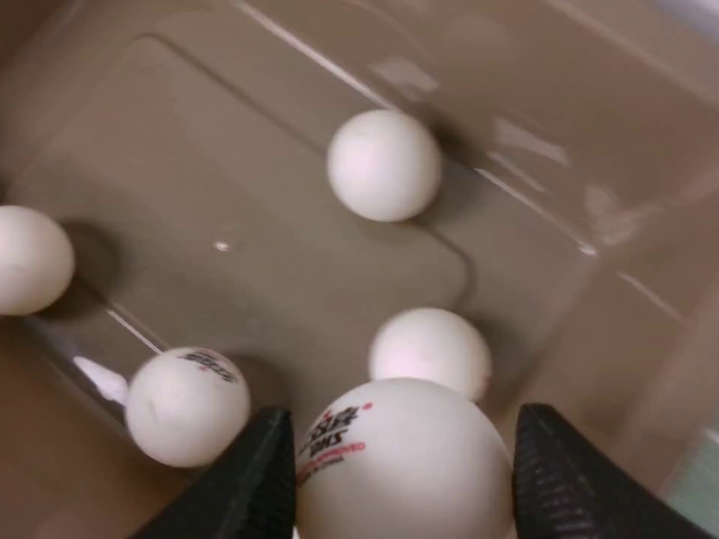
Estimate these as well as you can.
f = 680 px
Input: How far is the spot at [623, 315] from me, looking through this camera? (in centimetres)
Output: 20.6 centimetres, roughly.
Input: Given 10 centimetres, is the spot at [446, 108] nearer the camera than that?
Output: No.
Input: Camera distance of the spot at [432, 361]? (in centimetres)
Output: Depth: 21.7 centimetres.
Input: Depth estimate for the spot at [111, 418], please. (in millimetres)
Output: Estimated at 264 millimetres.
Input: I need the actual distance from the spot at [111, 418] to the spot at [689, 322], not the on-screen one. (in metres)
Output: About 0.206 metres.
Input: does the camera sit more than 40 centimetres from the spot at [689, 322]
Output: No.
